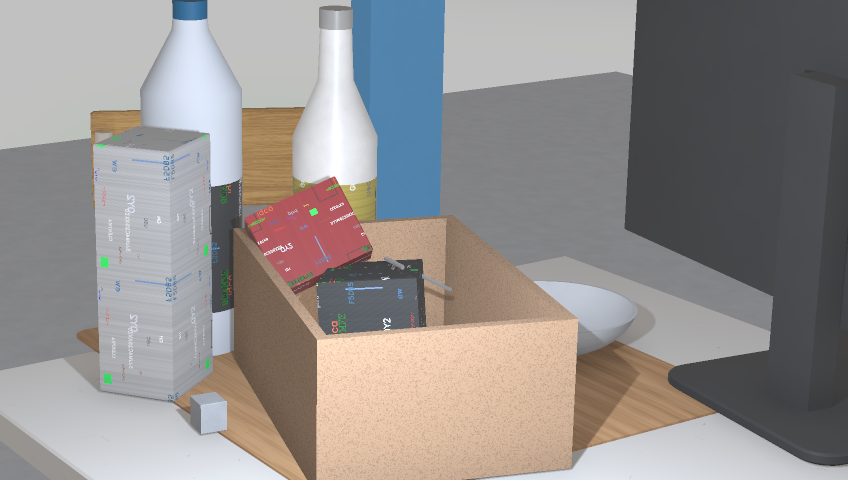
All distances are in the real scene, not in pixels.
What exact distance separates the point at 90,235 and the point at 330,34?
147.74 inches

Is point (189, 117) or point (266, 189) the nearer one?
point (189, 117)

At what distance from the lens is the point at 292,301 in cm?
135.7

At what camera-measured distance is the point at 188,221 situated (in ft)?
4.811

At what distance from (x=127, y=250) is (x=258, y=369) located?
146 millimetres

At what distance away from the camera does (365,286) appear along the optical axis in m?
1.406

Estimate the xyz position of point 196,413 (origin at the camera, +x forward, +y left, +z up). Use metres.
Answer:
(1.417, 0.180, -0.137)

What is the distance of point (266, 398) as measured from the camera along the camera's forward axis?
1.457 metres

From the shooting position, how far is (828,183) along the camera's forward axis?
1.408 m

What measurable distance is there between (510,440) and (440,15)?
2.853m

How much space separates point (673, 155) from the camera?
163.8 cm

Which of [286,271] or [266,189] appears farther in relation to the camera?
[266,189]

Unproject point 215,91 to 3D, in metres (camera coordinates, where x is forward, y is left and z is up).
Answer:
(1.528, 0.178, 0.127)

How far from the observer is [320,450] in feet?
4.258

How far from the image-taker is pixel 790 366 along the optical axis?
147.5cm

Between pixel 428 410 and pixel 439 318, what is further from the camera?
pixel 439 318

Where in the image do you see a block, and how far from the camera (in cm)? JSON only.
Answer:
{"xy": [208, 413], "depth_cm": 141.1}

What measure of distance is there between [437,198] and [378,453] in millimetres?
2938
